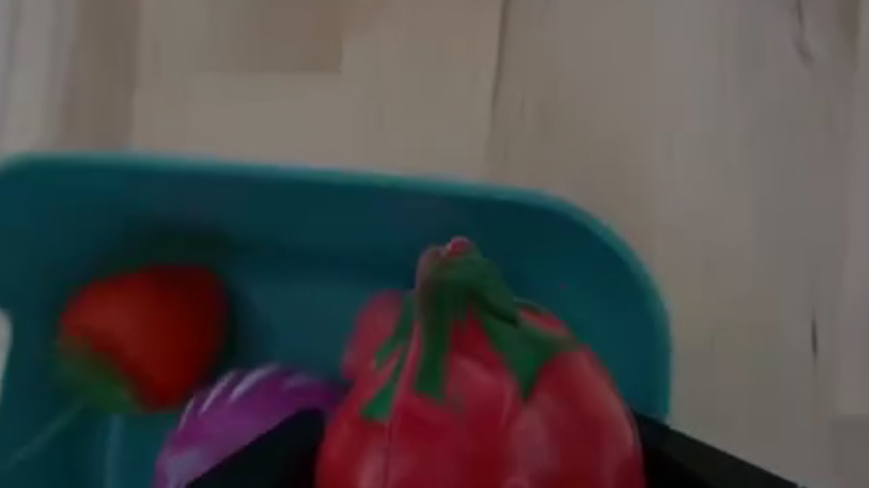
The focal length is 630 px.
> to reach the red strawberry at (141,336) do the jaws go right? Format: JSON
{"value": false}
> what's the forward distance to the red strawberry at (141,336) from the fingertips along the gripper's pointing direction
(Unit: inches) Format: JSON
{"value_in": 1.7}
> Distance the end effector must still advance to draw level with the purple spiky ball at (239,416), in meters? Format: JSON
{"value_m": 0.025}
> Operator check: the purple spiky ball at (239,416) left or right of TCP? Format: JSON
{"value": "left"}
